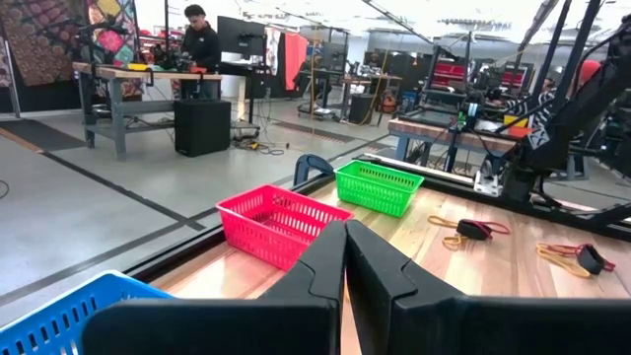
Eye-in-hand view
Aiming the end effector at the blue basket @ [44, 333] requires, in the camera image, a move down.
To point right at the red basket @ [279, 237], I need to shift 0.055 m to the left and 0.131 m down.
Measured along the approach axis, the fingertips are short of the blue basket @ [44, 333] by 0.077 m.
Counting only the direction the gripper points, the red basket @ [279, 237] is ahead of the jaw tips by 0.226 m.
